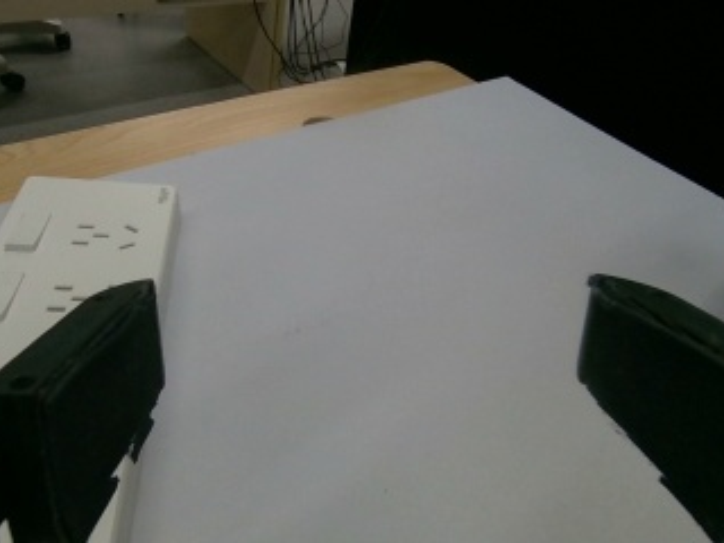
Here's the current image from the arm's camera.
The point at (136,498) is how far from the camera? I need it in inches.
The point at (136,498) sits about 7.5 inches away.

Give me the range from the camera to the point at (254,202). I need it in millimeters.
The point at (254,202) sits about 333 millimeters away.

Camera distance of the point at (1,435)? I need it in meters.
It's about 0.056 meters away.

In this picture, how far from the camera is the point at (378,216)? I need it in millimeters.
Somewhere near 352 millimeters.

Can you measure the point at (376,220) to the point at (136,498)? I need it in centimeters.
Best guess: 22.6 centimeters.

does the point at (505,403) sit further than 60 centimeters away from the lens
No

